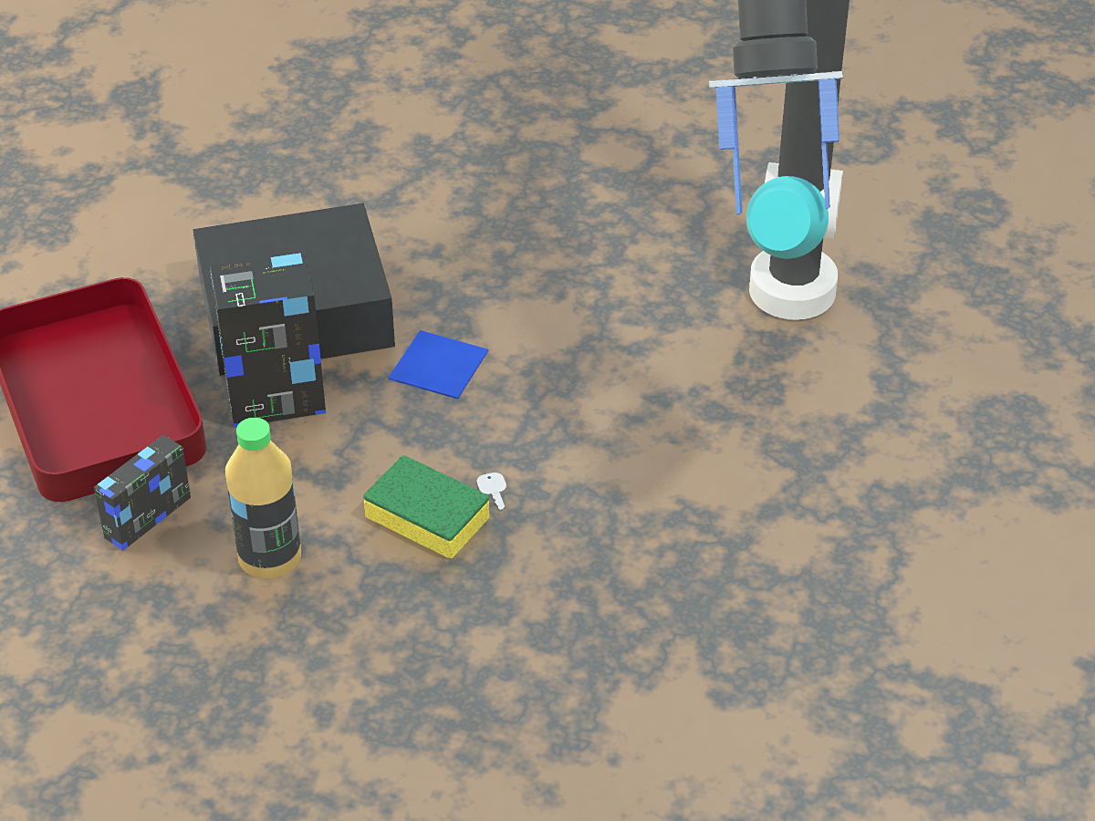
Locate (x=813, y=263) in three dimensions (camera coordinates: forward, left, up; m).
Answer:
(2.358, -0.282, 0.156)

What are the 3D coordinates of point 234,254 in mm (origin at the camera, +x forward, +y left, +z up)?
(2357, 332, 165)

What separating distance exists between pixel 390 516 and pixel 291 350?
0.202 meters

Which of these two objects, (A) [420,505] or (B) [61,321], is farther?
(B) [61,321]

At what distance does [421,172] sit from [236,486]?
64.4cm

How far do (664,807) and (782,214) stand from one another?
52.3cm

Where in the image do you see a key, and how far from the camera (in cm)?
[493,487], 220.4 cm

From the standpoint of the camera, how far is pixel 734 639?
2.068m

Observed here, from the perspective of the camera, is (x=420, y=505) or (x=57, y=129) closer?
(x=420, y=505)

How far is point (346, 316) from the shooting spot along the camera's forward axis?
231.0cm

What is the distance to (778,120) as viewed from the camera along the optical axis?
264.0cm

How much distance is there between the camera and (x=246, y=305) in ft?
7.092

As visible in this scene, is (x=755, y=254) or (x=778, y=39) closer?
(x=778, y=39)

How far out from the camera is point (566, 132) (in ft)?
8.609

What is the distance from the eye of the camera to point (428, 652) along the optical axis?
6.751 ft

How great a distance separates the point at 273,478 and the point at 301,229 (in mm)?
431

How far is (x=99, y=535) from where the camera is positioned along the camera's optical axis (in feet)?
7.101

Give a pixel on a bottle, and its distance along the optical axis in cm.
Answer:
(262, 503), 205.1 cm

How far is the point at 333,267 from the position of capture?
234.2 centimetres
